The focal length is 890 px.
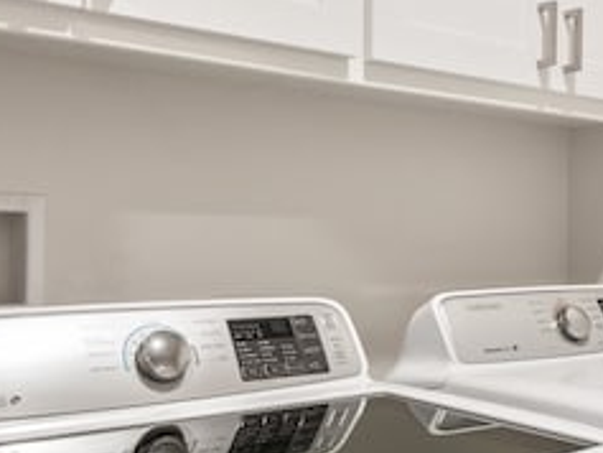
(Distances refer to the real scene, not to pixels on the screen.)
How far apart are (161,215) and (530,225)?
0.86 meters

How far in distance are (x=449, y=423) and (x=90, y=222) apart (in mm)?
652

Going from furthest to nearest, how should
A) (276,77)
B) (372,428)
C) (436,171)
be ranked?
(436,171)
(276,77)
(372,428)

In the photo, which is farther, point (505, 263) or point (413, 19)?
point (505, 263)

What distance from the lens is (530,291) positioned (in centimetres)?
157

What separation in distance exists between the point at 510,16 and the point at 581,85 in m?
0.20

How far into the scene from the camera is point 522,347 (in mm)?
1475

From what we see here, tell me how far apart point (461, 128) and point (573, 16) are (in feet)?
1.31

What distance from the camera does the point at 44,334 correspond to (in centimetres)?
115

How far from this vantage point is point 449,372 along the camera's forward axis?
1.39 metres

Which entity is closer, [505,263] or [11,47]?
[11,47]

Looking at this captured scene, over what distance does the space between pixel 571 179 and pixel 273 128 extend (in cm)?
79

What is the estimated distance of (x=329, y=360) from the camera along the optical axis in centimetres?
132

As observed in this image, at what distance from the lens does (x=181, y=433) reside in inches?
41.8

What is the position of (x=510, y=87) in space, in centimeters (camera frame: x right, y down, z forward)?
(35, -23, 145)

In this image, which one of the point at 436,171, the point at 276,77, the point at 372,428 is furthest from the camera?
the point at 436,171

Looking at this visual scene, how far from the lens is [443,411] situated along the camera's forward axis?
3.80 ft

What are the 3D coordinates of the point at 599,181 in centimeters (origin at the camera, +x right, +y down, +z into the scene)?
(67, -10, 193)

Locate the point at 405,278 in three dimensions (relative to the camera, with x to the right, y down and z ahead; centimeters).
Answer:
(21, 10, 175)

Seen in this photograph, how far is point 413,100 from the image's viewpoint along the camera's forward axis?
1556 millimetres

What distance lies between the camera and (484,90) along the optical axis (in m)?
1.43

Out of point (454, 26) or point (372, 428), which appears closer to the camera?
point (372, 428)

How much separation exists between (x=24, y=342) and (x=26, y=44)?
40 centimetres
